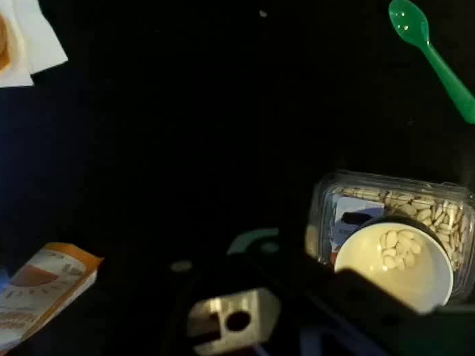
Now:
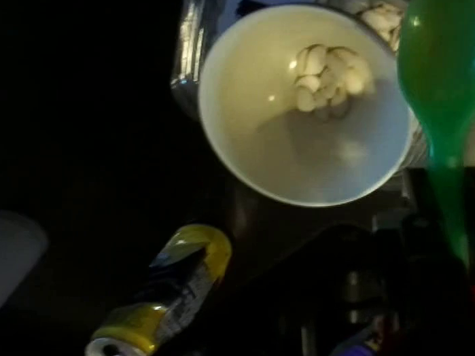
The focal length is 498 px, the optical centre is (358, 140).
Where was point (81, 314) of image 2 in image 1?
out of view
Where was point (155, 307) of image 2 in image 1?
out of view
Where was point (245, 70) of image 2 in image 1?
[355, 256]
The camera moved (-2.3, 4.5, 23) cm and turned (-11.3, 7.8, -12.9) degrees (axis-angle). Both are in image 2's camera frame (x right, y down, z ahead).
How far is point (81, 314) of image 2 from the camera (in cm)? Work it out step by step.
Same point in image 1: out of view, so can't triangulate
Estimated depth ≈ 57.3 cm
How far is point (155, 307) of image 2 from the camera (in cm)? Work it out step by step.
Same point in image 1: out of view, so can't triangulate
Estimated depth ≈ 38.7 cm
